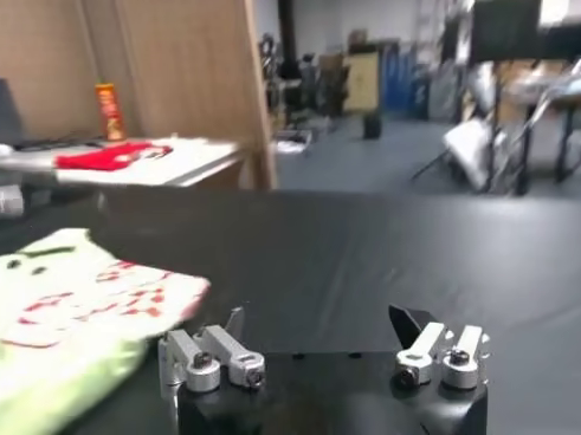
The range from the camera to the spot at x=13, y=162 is 4.2 ft.
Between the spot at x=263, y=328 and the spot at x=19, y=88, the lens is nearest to the spot at x=263, y=328.
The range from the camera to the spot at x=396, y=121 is 21.0 ft.
